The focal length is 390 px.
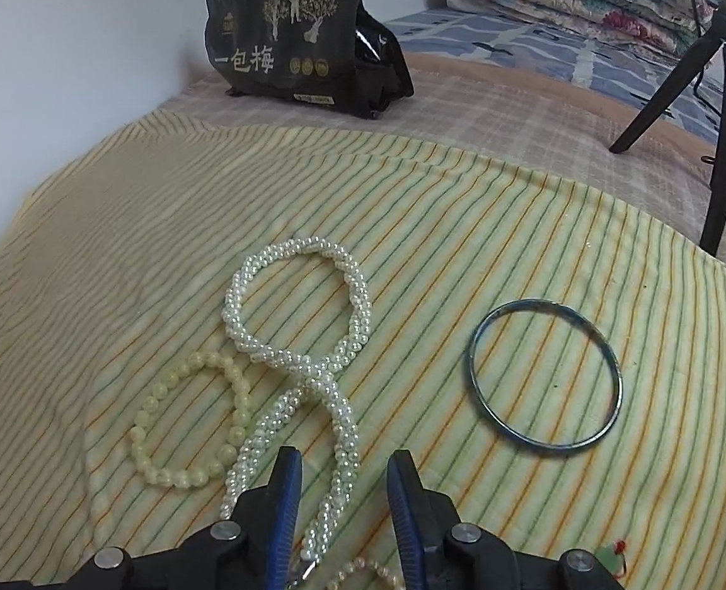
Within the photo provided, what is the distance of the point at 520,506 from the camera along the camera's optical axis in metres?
0.110

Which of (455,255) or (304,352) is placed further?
(455,255)

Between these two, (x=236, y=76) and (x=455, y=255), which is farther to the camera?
(x=236, y=76)

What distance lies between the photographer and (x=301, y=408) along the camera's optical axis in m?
0.143

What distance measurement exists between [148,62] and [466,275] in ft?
1.606

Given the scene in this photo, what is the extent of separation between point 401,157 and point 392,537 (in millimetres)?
224

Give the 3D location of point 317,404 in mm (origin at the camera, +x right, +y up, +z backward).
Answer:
(-17, -42, -144)

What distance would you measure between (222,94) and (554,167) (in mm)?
380

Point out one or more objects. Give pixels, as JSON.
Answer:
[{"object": "pearl necklace", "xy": [300, 358]}]

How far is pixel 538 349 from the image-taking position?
0.488 feet

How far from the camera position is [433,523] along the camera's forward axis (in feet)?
0.260

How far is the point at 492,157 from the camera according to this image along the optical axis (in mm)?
247

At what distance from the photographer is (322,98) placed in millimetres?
314

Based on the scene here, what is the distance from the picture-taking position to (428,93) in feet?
1.105

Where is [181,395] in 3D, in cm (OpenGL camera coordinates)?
(-7.9, -4.2, -15.2)

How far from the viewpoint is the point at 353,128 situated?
293mm

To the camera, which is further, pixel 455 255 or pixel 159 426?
pixel 455 255

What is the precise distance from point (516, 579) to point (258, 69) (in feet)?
1.403
